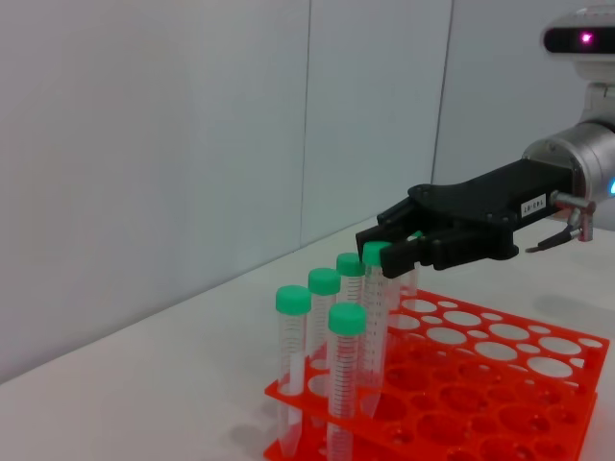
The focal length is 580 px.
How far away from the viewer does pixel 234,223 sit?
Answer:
roughly 632 millimetres
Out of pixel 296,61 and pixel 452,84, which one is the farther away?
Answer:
pixel 452,84
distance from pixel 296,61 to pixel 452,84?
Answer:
roughly 398 millimetres
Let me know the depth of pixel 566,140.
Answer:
roughly 400 millimetres
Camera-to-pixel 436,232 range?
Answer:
roughly 366 millimetres
